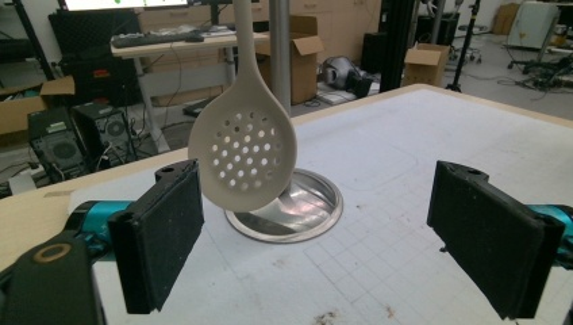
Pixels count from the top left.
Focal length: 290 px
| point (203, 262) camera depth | 29 cm |
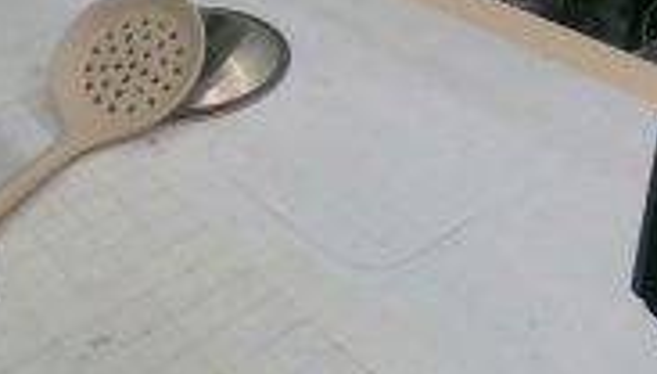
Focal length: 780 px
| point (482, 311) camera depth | 35 cm |
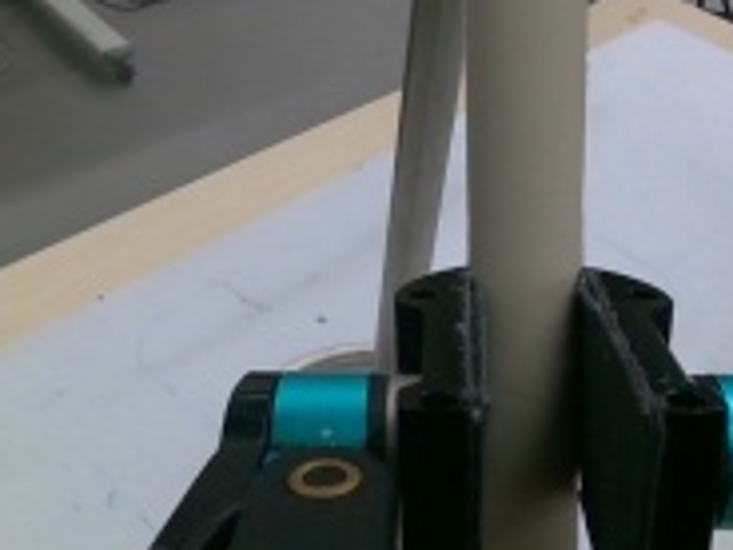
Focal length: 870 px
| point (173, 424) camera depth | 43 cm |
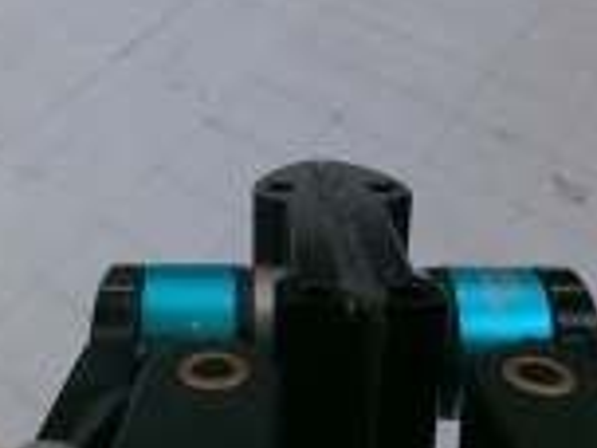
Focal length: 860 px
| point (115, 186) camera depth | 19 cm |
